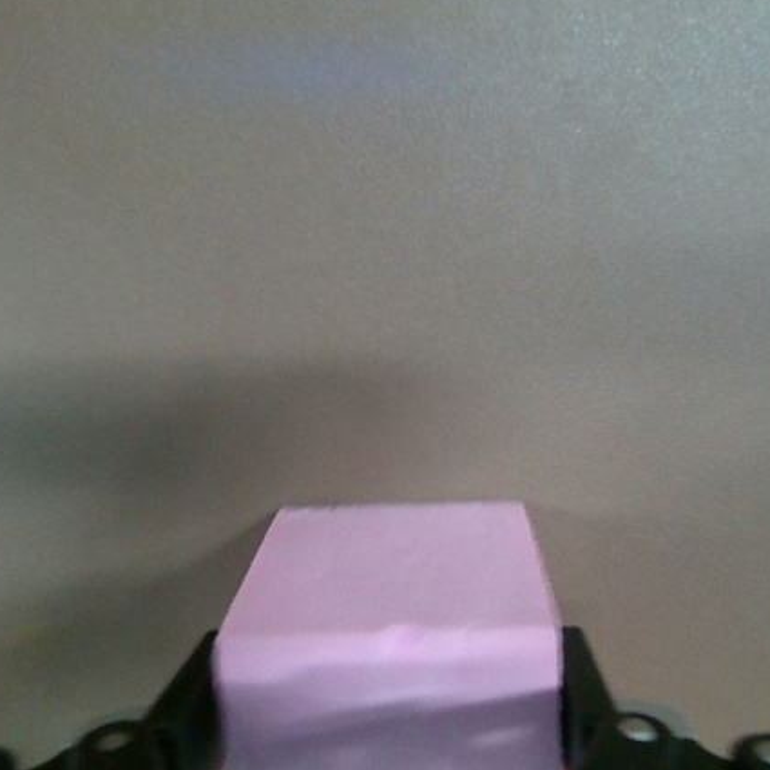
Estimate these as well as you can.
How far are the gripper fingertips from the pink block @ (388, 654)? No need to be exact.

approximately 4 centimetres

